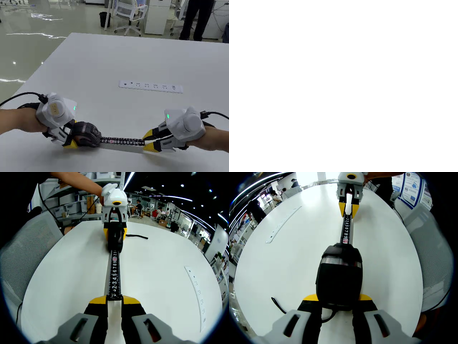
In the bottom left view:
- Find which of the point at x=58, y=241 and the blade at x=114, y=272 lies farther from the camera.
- The point at x=58, y=241.
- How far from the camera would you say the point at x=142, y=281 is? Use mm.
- 170 mm.
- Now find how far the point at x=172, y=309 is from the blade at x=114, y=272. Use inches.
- 6.6 in.
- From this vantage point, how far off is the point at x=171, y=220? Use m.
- 3.336 m.
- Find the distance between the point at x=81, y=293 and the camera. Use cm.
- 13.8 cm.
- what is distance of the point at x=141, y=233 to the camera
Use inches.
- 14.8 in.
